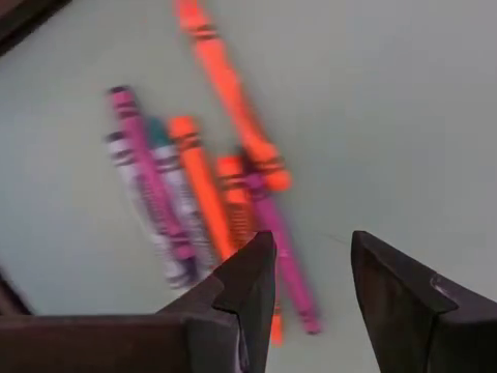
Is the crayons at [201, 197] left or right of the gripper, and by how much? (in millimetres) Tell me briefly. Roughly 42 mm left for the crayons at [201, 197].
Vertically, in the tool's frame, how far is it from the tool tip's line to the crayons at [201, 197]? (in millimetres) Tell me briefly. Nudge it 7 mm up.
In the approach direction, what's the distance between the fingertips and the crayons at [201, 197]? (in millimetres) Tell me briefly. 27 mm ahead.
